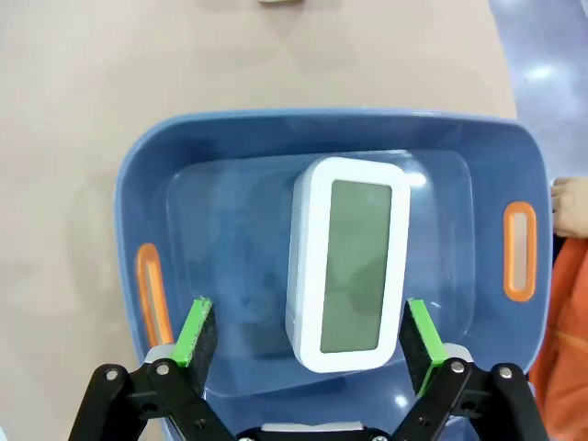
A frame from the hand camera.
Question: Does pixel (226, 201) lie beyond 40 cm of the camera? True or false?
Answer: False.

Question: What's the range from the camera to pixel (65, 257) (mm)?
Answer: Approx. 216 mm.

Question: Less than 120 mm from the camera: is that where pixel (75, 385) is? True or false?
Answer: False.

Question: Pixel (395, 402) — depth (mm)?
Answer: Approx. 213 mm.

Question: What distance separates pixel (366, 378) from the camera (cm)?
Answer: Approx. 24.9 cm.

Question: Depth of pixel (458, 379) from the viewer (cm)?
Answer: Approx. 8.4 cm.

